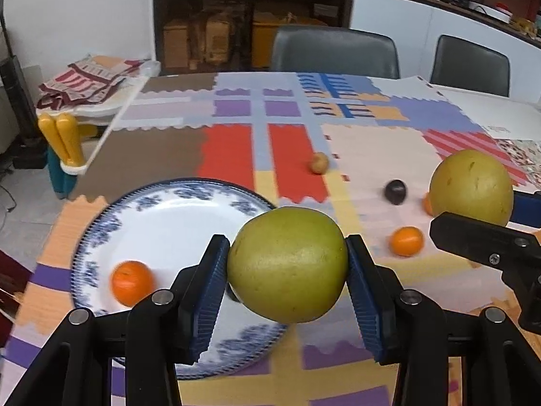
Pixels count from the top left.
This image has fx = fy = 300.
The greenish fruit at (469,183) sits toward which compass direction, west or east, if this photo was taken with the camera level and looking north?
[a] east
[b] west
Answer: [a]
If this camera image were flipped horizontally once, which side of the greenish fruit at (469,183) would the small brown fruit at (319,163) be on: left or right?
[a] right
[b] left
Answer: [a]
I want a half-size crop that includes the part of the blue-and-white plate at (162,224). Which half do I discard, left or right?
[a] left
[b] right
Answer: [b]
